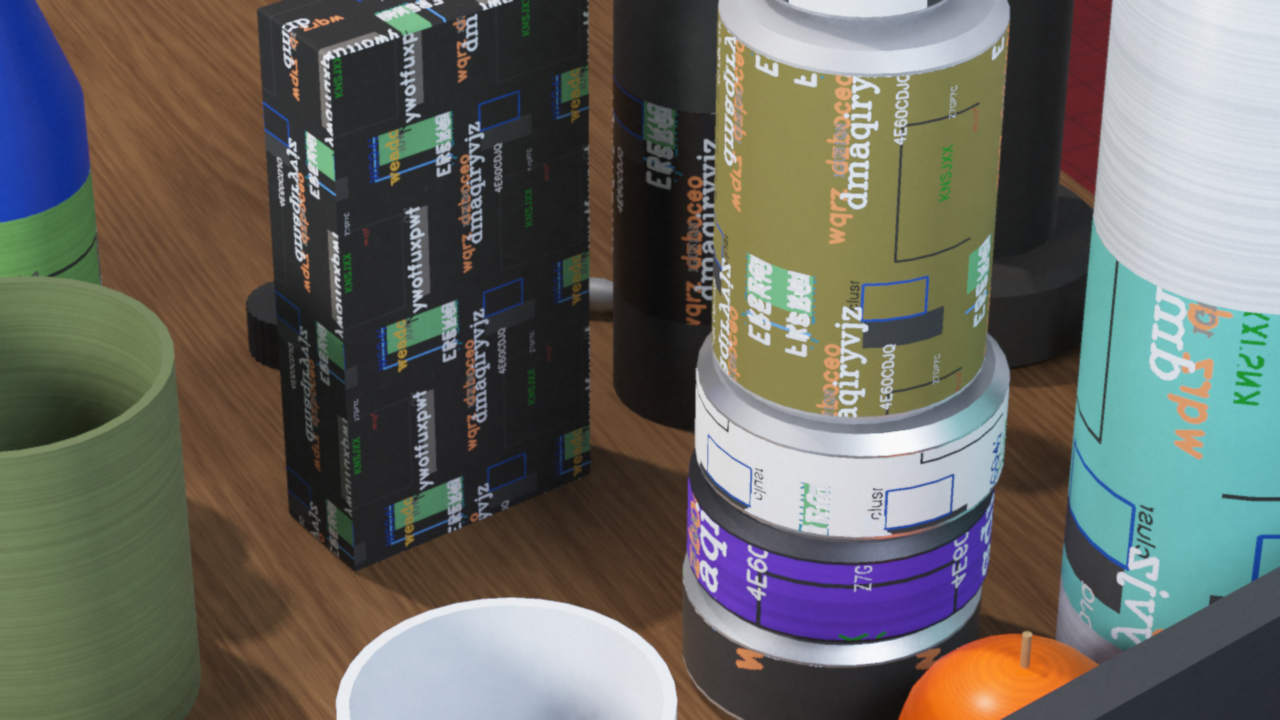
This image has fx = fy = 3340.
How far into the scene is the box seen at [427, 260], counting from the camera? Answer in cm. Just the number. 96.0
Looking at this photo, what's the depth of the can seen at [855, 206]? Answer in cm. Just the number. 83.8
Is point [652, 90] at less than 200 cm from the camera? yes
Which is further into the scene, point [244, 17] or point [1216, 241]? point [244, 17]
